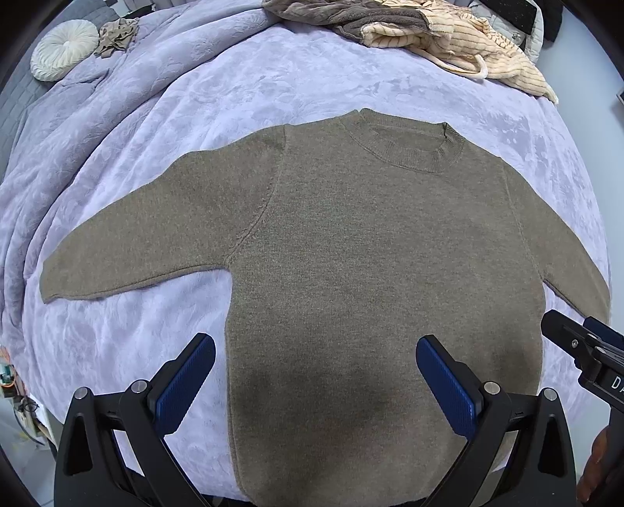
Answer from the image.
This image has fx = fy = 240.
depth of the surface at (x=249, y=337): 21.8 centimeters
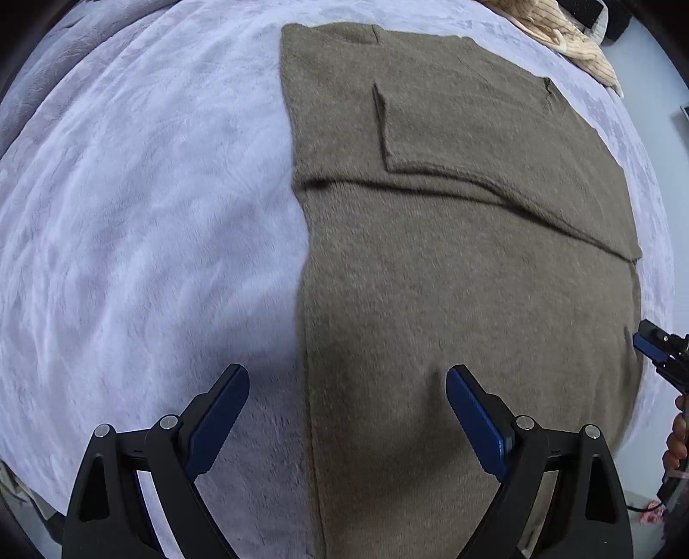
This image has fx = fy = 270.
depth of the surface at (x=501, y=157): 16.3 centimeters
